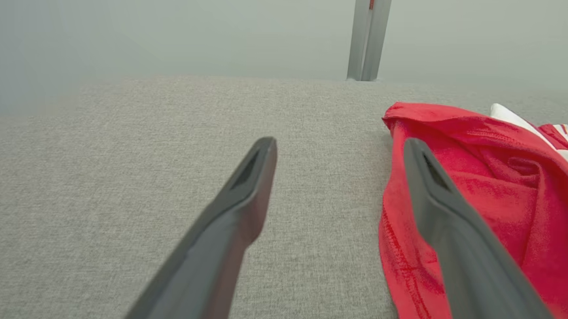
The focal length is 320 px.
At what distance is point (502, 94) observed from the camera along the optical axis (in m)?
0.418

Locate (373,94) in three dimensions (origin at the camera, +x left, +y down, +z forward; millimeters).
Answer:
(-118, -86, 402)

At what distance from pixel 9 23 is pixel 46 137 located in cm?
56.4

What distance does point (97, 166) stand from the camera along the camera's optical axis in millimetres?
290

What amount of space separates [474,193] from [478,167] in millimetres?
32

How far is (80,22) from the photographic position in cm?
69.3

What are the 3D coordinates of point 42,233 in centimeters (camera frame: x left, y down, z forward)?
(16.2, 5.0, 23.8)

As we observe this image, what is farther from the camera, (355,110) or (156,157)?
(355,110)

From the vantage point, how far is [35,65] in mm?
754

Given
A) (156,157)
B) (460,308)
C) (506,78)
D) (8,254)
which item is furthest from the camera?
(506,78)

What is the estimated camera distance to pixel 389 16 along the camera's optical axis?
2.178ft

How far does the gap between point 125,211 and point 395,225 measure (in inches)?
7.56

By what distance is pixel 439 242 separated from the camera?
75mm

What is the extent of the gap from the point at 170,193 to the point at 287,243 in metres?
0.102

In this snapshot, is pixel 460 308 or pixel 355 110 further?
pixel 355 110

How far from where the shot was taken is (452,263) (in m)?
0.067

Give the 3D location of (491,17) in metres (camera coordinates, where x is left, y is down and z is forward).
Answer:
(-0.479, -0.330, 0.652)

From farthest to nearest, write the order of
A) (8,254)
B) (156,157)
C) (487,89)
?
(487,89) → (156,157) → (8,254)

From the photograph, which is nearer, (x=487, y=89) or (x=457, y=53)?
(x=487, y=89)

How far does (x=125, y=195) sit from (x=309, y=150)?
0.152 meters

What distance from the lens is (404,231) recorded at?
0.678ft

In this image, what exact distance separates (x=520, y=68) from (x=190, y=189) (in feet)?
2.831

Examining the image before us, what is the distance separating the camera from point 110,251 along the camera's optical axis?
22.4 centimetres
